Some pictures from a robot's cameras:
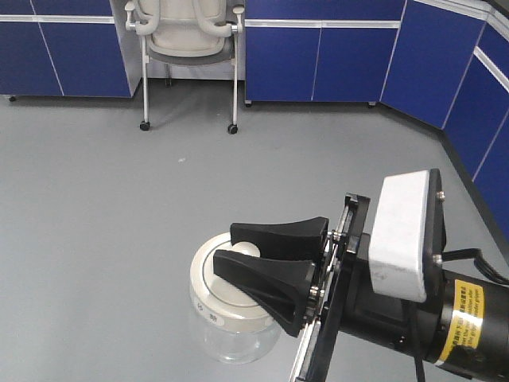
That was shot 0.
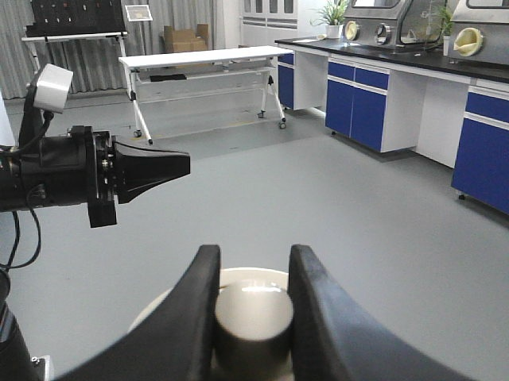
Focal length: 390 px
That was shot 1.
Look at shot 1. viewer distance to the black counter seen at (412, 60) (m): 2.50
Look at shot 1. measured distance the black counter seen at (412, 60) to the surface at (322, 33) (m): 1.69
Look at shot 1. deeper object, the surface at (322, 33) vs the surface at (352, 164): surface at (322, 33)
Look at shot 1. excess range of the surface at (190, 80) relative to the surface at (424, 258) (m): 1.58
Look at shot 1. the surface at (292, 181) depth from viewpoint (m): 2.68
